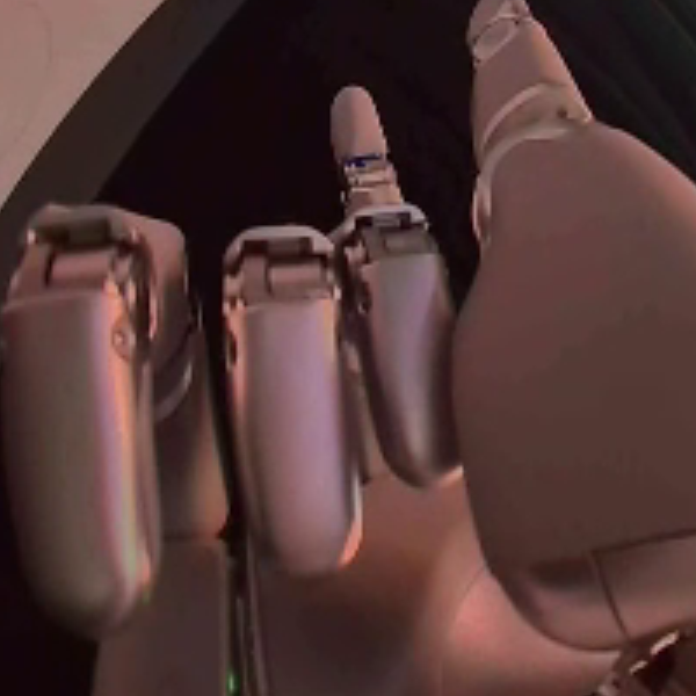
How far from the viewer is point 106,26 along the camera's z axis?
21.4cm

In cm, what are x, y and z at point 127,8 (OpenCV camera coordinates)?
(-13.1, -13.6, 22.2)

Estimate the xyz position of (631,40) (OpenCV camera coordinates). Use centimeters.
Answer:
(76.4, -66.0, 99.1)

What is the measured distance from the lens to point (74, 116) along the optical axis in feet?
0.804

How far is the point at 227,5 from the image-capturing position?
353 millimetres

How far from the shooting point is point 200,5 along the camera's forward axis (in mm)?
311

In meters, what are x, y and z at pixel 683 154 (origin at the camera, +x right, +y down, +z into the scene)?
(0.857, -0.368, 0.945)

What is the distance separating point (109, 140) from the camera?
300 mm

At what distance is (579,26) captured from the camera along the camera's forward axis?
0.922 metres

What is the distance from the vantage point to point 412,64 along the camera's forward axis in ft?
2.435

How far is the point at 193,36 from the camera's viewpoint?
1.085 ft

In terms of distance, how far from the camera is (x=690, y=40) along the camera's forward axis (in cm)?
113.1

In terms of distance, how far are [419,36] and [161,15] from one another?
0.612 m
